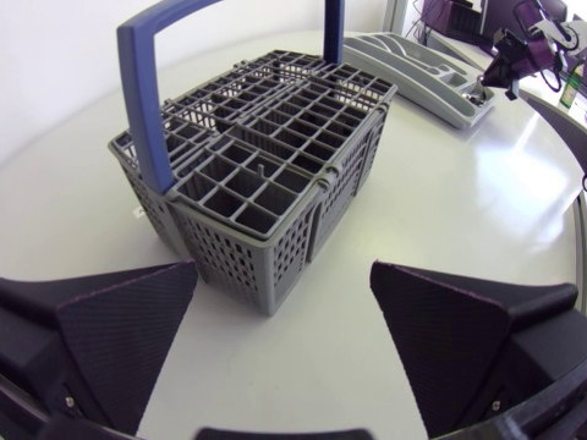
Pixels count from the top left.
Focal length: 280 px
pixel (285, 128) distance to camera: 17.4cm
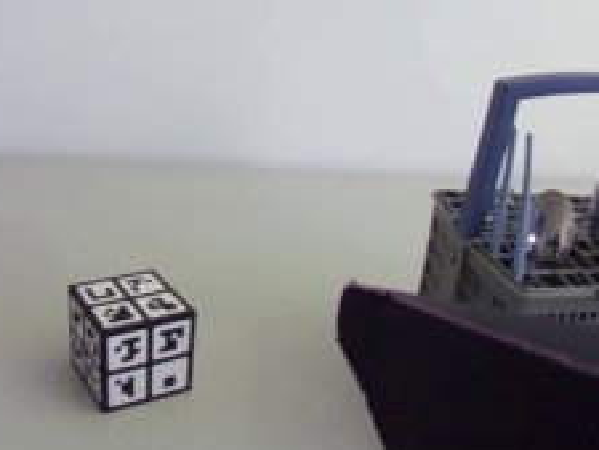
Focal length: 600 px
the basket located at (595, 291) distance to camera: 28.4cm
